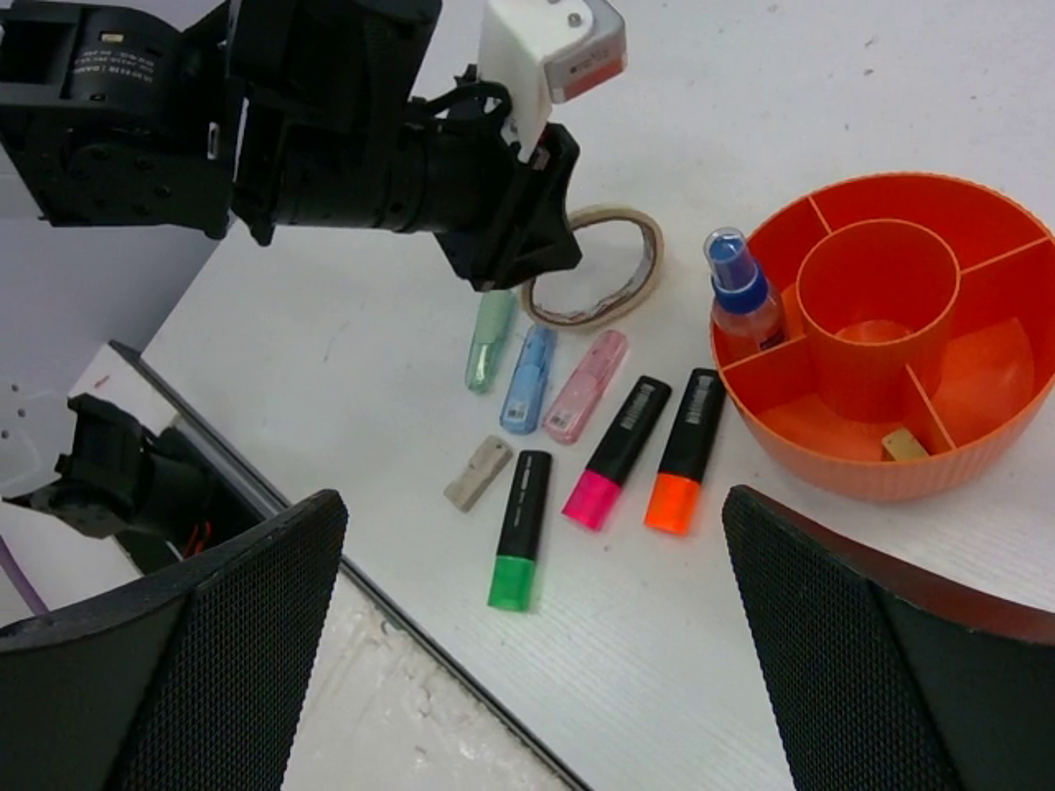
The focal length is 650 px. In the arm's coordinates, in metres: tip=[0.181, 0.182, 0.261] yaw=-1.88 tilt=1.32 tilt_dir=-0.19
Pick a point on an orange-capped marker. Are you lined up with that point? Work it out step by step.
Orange-capped marker: at (679, 482)
Where the gripper would land if lowered vertically: (742, 603)
Offset right in the image: about -0.024 m
Offset up in the image: about 0.070 m
Image right, in the arm's axes = (cos(yaw), sin(yaw)) = (cos(-1.88), sin(-1.88)) = (-0.304, -0.953)
Image up, in the arm's axes = (-sin(yaw), cos(yaw)) = (0.953, -0.304)
Move = offset right * image right + offset up * image up = -0.024 * (-0.304, -0.953) + 0.070 * (0.953, -0.304) = (0.074, 0.002) m
Target = tip + move = (0.181, 0.182) + (0.074, 0.002) = (0.255, 0.184) m
Distance to move = sqrt(0.074^2 + 0.002^2) = 0.074 m
Lined up (within 0.02 m)? 0.074 >= 0.02, so no
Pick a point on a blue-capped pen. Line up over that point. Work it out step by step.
Blue-capped pen: at (521, 407)
Where the gripper would land if lowered vertically: (742, 603)
Offset right in the image: about -0.131 m
Offset up in the image: about 0.138 m
Image right, in the arm's axes = (cos(yaw), sin(yaw)) = (cos(-1.88), sin(-1.88)) = (-0.304, -0.953)
Image up, in the arm's axes = (-sin(yaw), cos(yaw)) = (0.953, -0.304)
Move = offset right * image right + offset up * image up = -0.131 * (-0.304, -0.953) + 0.138 * (0.953, -0.304) = (0.171, 0.083) m
Target = tip + move = (0.181, 0.182) + (0.171, 0.083) = (0.352, 0.265) m
Distance to move = sqrt(0.171^2 + 0.083^2) = 0.190 m
Lined up before moving (within 0.02 m)? 0.190 >= 0.02, so no
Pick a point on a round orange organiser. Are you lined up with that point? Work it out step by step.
Round orange organiser: at (914, 279)
Where the gripper would land if lowered vertically: (742, 603)
Offset right in the image: about 0.110 m
Offset up in the image: about 0.129 m
Image right, in the arm's axes = (cos(yaw), sin(yaw)) = (cos(-1.88), sin(-1.88)) = (-0.304, -0.953)
Image up, in the arm's axes = (-sin(yaw), cos(yaw)) = (0.953, -0.304)
Move = offset right * image right + offset up * image up = 0.110 * (-0.304, -0.953) + 0.129 * (0.953, -0.304) = (0.089, -0.144) m
Target = tip + move = (0.181, 0.182) + (0.089, -0.144) = (0.270, 0.038) m
Distance to move = sqrt(0.089^2 + (-0.144)^2) = 0.169 m
Lined up (within 0.02 m)? 0.169 >= 0.02, so no
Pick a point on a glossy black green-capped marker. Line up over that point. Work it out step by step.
Glossy black green-capped marker: at (525, 510)
Where the gripper would land if lowered vertically: (742, 603)
Offset right in the image: about -0.128 m
Offset up in the image: about 0.064 m
Image right, in the arm's axes = (cos(yaw), sin(yaw)) = (cos(-1.88), sin(-1.88)) = (-0.304, -0.953)
Image up, in the arm's axes = (-sin(yaw), cos(yaw)) = (0.953, -0.304)
Move = offset right * image right + offset up * image up = -0.128 * (-0.304, -0.953) + 0.064 * (0.953, -0.304) = (0.100, 0.103) m
Target = tip + move = (0.181, 0.182) + (0.100, 0.103) = (0.281, 0.285) m
Distance to move = sqrt(0.100^2 + 0.103^2) = 0.144 m
Lined up before moving (within 0.02 m)? 0.144 >= 0.02, so no
